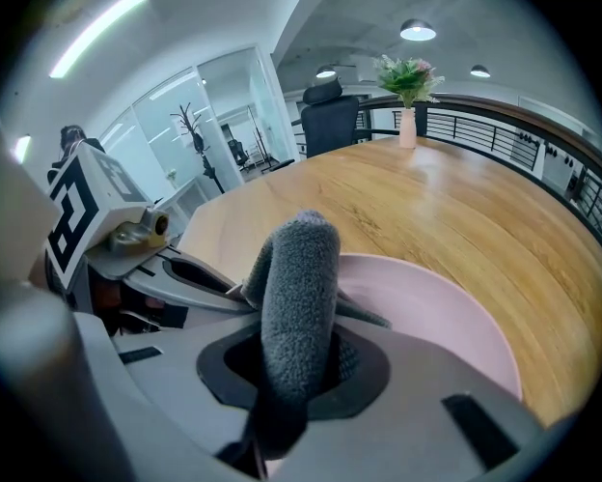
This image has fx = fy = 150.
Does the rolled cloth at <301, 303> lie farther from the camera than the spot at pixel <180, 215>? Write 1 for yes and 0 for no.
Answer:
0
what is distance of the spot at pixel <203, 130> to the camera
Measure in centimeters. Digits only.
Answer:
160.2
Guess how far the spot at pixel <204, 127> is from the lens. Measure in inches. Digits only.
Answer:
62.0
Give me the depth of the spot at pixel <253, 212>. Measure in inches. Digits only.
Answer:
11.3
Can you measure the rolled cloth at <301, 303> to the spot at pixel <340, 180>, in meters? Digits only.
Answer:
0.291
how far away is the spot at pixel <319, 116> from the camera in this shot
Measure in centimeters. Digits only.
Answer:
89.0
